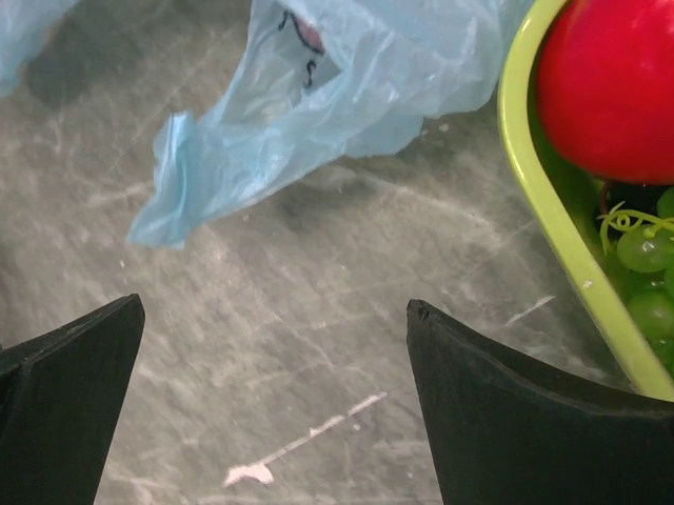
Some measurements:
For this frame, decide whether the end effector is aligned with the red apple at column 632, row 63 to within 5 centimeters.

No.

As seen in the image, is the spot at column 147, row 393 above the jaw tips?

No.

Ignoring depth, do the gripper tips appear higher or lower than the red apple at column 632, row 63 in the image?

Lower.

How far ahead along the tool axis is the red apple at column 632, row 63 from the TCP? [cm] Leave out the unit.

4.5

